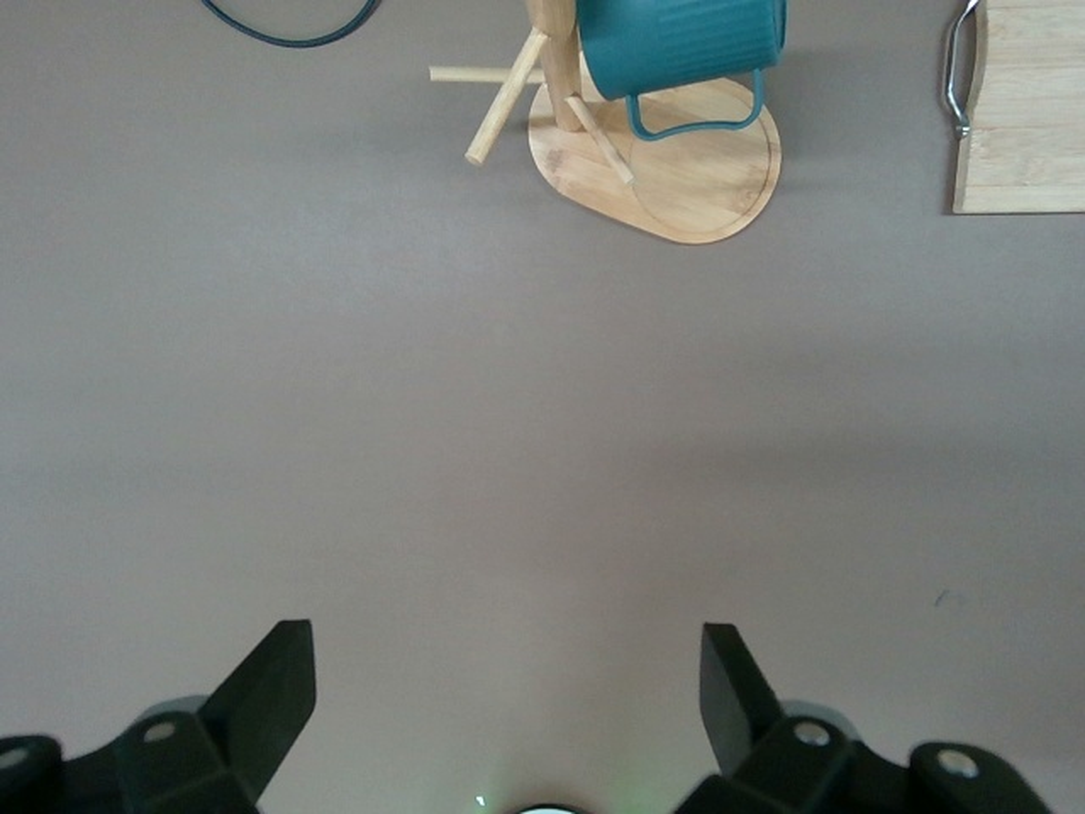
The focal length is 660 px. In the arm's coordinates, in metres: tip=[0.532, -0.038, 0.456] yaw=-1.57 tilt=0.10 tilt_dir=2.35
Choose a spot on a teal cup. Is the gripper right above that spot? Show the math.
Teal cup: pixel (646, 46)
Spot straight below the gripper: (571, 404)
Error right in the picture: about 0.052 m
Error up in the picture: about 0.221 m
Picture right, in the arm's axes = (cos(yaw), sin(yaw)) = (cos(-1.57), sin(-1.57)) = (0.001, -1.000)
Picture up, in the arm's axes = (-sin(yaw), cos(yaw)) = (1.000, 0.001)
Move = error right * picture right + error up * picture up = 0.052 * (0.001, -1.000) + 0.221 * (1.000, 0.001) = (0.221, -0.052) m
New position = tip + move = (0.532, -0.038) + (0.221, -0.052) = (0.753, -0.090) m
Length of the move = sqrt(0.221^2 + (-0.052)^2) = 0.227 m
Lined up (within 0.02 m)? 0.227 >= 0.02, so no
